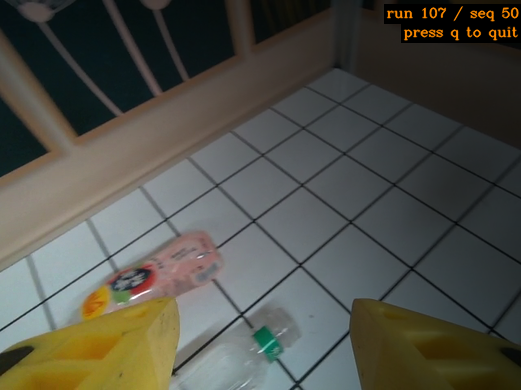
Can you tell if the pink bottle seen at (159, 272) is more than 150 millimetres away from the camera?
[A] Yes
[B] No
A
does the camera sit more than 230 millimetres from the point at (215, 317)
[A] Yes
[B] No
A
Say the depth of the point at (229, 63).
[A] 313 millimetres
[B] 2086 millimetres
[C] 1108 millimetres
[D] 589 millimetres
D
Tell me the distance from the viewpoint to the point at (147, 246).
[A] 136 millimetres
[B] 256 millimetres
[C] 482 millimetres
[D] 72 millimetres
C
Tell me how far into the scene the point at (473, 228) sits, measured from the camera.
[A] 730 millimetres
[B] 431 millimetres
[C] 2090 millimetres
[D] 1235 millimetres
B
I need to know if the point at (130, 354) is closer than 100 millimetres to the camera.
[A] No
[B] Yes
B
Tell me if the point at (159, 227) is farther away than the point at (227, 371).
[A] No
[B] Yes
B
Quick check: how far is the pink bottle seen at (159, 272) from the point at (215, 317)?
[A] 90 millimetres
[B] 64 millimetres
A
